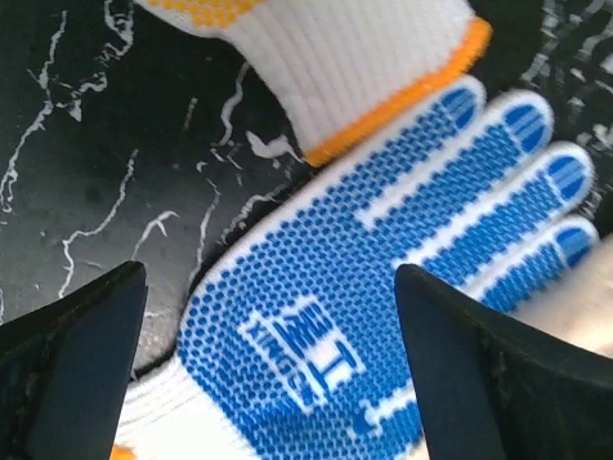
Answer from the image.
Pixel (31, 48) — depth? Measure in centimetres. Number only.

15.2

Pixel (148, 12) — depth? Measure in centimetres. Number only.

15.7

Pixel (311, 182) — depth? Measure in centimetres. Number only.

18.8

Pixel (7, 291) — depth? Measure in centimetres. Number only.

17.4

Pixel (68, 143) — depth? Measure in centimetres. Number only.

16.4

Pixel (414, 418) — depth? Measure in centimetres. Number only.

22.7

